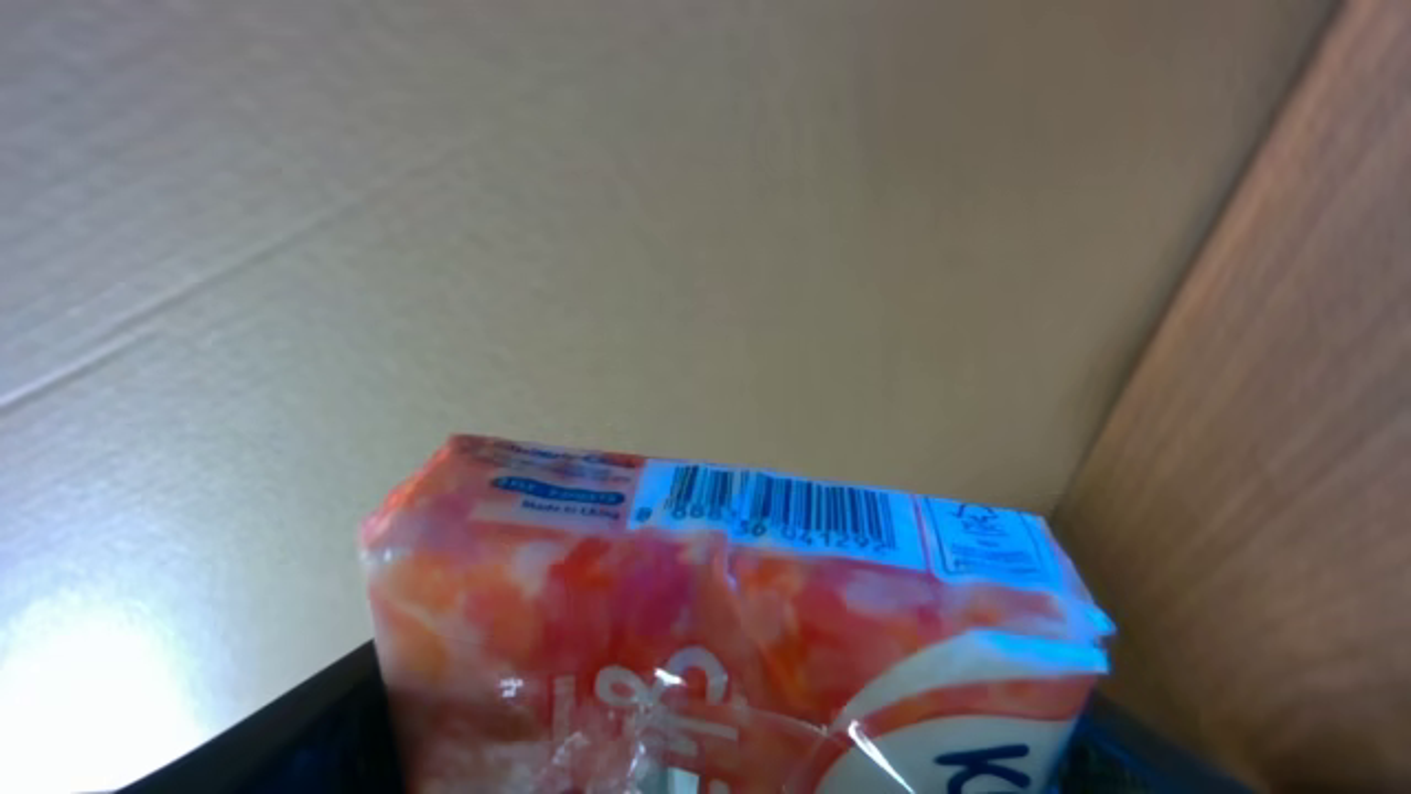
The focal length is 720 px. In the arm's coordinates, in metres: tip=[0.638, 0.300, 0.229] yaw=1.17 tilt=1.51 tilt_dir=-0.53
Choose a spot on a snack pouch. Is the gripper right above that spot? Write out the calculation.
Snack pouch: at (669, 625)
Going straight down, the gripper lands: right of the picture
Gap right in the picture ≈ -0.020 m
Gap up in the picture ≈ 0.025 m
Picture right, in the arm's axes = (cos(yaw), sin(yaw)) = (cos(1.17), sin(1.17)) = (0.390, 0.921)
Picture up, in the arm's axes = (-sin(yaw), cos(yaw)) = (-0.921, 0.390)
Move = gap right × picture right + gap up × picture up = -0.020 × (0.390, 0.921) + 0.025 × (-0.921, 0.390) = (-0.031, -0.009) m
Target = tip + move = (0.638, 0.300) + (-0.031, -0.009) = (0.607, 0.291) m
Distance to move = √((-0.031)² + (-0.009)²) = 0.032 m
Lined up (within 0.02 m)? 0.032 ≥ 0.02, so no
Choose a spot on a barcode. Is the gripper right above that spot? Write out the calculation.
Barcode: at (816, 514)
Going straight down, the gripper lands: right of the picture
Gap right in the picture ≈ -0.021 m
Gap up in the picture ≈ 0.015 m
Picture right, in the arm's axes = (cos(yaw), sin(yaw)) = (cos(1.17), sin(1.17)) = (0.390, 0.921)
Picture up, in the arm's axes = (-sin(yaw), cos(yaw)) = (-0.921, 0.390)
Move = gap right × picture right + gap up × picture up = -0.021 × (0.390, 0.921) + 0.015 × (-0.921, 0.390) = (-0.022, -0.013) m
Target = tip + move = (0.638, 0.300) + (-0.022, -0.013) = (0.616, 0.287) m
Distance to move = √((-0.022)² + (-0.013)²) = 0.026 m
Lined up (within 0.02 m)? 0.026 ≥ 0.02, so no
